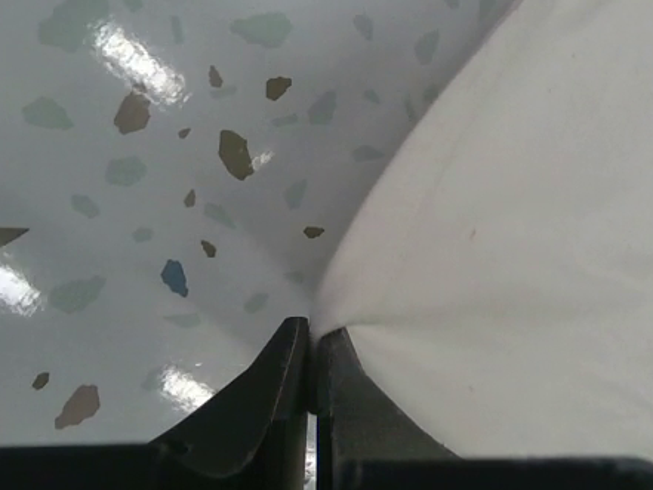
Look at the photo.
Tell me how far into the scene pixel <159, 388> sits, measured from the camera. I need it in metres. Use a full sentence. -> In camera coordinates, pixel <159, 388> has a depth of 0.239 m.
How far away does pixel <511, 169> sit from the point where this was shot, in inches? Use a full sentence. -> The z-distance from the camera to pixel <511, 169> is 10.2 in.
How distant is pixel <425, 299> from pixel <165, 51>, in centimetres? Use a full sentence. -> A straight line from pixel <165, 51> to pixel <425, 299> would be 15.3 cm long.
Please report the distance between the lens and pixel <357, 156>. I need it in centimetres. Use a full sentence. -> The z-distance from the camera to pixel <357, 156> is 25.3 cm.
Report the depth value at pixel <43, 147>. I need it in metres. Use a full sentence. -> Looking through the camera, pixel <43, 147> is about 0.217 m away.
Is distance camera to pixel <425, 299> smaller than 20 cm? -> no
